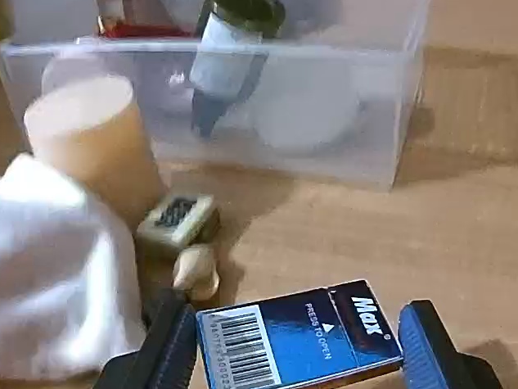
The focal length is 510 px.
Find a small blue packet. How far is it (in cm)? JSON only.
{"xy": [281, 348], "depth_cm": 11.2}
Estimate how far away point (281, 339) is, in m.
0.113
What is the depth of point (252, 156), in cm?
26.8
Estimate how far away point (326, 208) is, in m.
0.243
